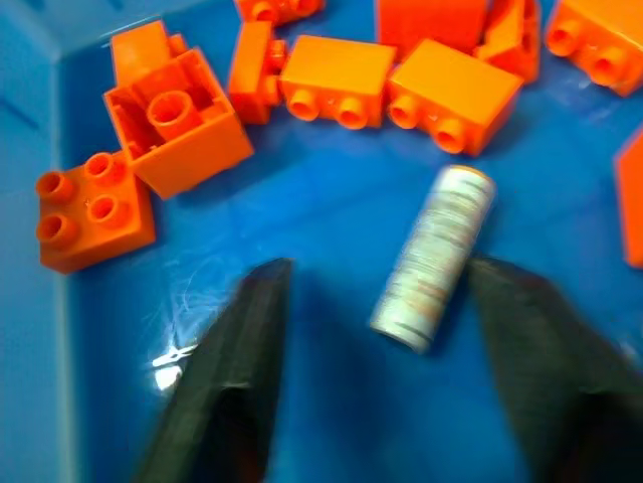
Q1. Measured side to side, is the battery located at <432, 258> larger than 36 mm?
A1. No

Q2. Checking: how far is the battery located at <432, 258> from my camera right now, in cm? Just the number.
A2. 9.6

